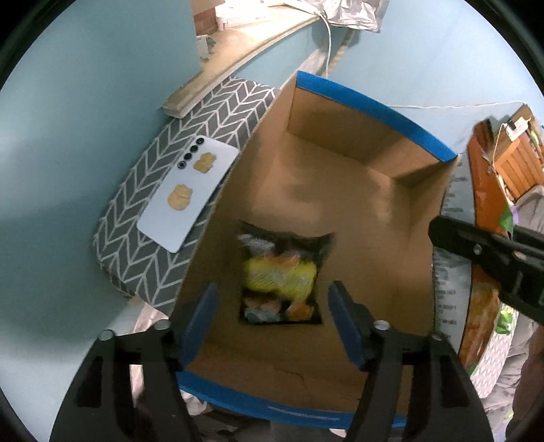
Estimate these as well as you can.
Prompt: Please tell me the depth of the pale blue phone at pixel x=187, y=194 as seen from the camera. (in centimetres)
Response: 24.7 centimetres.

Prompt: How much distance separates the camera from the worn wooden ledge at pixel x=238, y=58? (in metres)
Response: 0.292 metres.

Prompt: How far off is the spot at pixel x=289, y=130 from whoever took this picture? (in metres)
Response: 0.269 metres.

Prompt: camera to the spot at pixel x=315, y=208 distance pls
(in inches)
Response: 9.8 inches.

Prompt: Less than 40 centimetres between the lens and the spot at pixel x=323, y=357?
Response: Yes.

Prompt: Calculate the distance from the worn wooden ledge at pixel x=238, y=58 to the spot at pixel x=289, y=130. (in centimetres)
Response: 20.2 centimetres.

